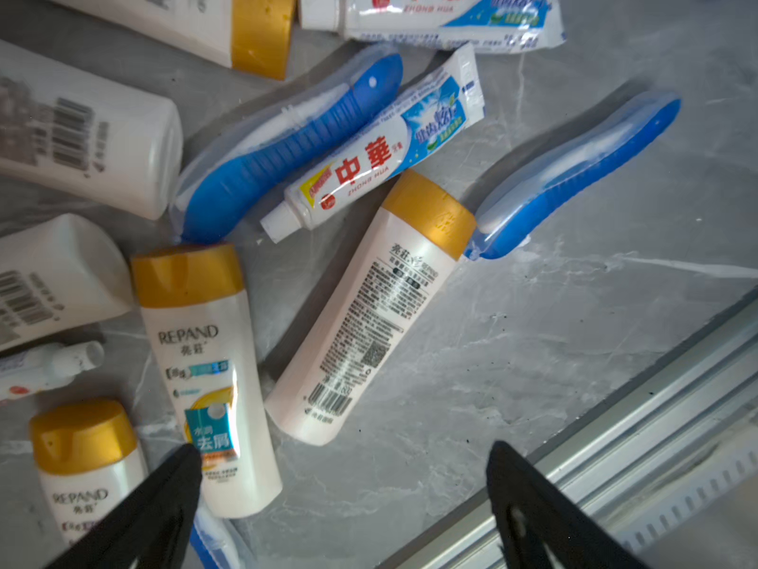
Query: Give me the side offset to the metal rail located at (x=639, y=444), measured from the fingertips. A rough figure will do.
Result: 0.20 m to the right, more or less.
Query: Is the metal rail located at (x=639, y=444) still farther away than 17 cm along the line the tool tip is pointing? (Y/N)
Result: N
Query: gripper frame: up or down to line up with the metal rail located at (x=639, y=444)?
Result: The gripper should go down.
